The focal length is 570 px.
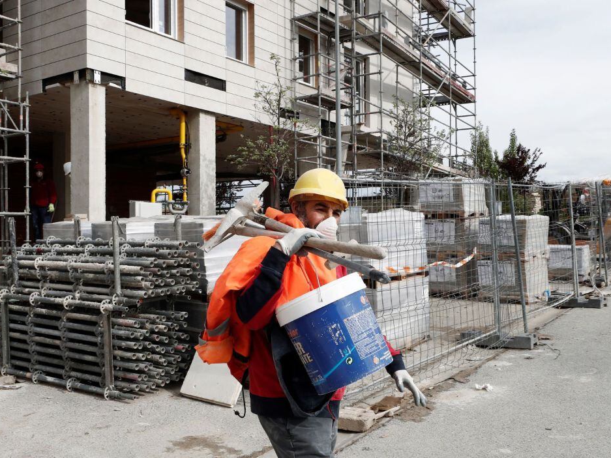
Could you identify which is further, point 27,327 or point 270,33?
point 270,33

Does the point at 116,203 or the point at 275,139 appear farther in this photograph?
the point at 116,203

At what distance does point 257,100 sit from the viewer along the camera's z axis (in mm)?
15478

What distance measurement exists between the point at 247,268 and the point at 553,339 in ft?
21.6

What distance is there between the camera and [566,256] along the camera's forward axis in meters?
11.1

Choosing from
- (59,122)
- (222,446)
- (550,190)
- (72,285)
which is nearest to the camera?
(222,446)

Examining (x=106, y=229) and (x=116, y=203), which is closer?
(x=106, y=229)

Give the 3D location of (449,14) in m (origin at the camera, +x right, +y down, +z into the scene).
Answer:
(6.29, -9.40, 24.63)

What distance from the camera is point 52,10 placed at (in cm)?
1184

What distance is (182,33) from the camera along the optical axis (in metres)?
13.5

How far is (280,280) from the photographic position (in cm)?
203

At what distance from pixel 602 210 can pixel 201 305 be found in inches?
409

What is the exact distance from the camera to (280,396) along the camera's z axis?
7.23 ft

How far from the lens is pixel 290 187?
18.3 m

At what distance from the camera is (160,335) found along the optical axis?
5435 mm

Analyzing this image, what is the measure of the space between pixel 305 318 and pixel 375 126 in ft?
65.9

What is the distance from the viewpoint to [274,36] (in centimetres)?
1636

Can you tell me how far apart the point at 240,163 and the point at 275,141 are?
17.7 ft

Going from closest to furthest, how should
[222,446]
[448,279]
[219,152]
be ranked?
[222,446] < [448,279] < [219,152]

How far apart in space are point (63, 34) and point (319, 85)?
8.24 metres

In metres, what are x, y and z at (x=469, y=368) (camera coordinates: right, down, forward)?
(1.80, 1.54, 6.20)

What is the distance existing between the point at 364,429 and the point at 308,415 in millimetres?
2464

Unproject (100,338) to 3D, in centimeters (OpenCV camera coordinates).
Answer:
(-198, 106, 548)
